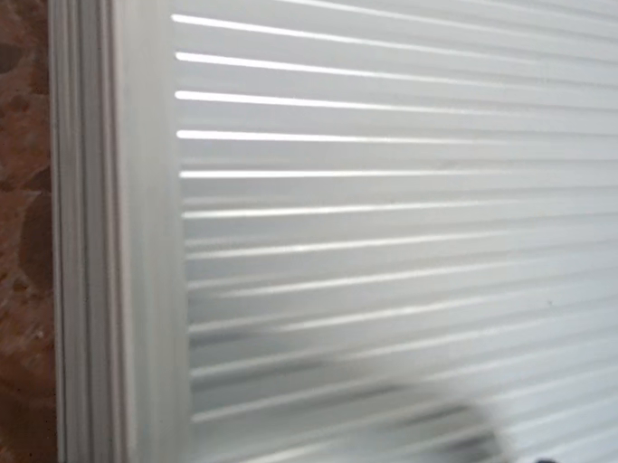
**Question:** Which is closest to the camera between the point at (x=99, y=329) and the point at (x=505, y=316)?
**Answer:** point at (x=99, y=329)

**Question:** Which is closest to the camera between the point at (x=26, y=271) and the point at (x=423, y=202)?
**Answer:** point at (x=423, y=202)

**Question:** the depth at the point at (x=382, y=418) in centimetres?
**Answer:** 9.2

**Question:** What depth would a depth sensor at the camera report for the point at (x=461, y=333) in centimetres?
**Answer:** 10.1

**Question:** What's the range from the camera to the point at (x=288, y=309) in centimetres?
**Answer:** 8.6

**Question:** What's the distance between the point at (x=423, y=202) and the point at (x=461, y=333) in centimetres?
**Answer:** 2.0

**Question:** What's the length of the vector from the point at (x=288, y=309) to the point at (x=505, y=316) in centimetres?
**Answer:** 4.1

